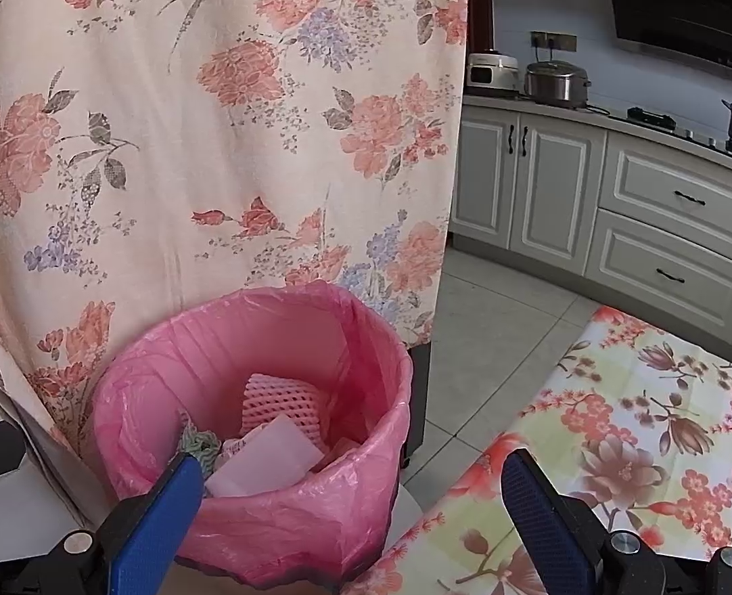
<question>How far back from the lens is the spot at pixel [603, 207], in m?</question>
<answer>1.447 meters</answer>
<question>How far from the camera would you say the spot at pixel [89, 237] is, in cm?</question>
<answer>30.0 centimeters</answer>
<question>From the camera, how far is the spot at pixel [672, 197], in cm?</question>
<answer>121.5 centimeters</answer>
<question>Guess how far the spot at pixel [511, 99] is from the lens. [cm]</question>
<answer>159.6 centimeters</answer>
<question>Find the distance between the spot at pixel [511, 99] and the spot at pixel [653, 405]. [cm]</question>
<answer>163.8 centimeters</answer>
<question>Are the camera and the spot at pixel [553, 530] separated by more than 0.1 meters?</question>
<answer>no</answer>
